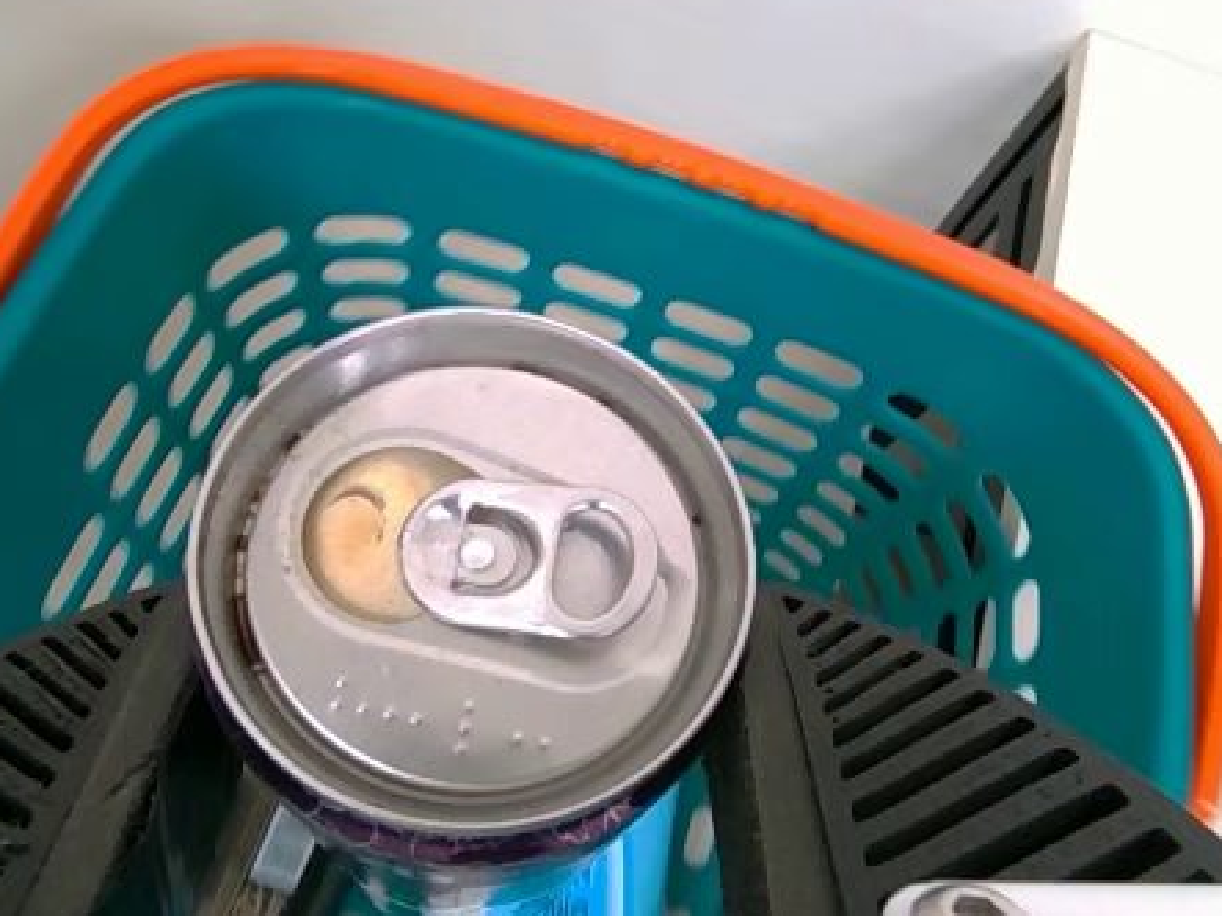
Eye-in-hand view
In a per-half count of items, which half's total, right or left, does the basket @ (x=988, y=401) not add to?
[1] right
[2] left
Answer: [2]
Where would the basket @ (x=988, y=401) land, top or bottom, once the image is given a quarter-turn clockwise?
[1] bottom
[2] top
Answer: [1]
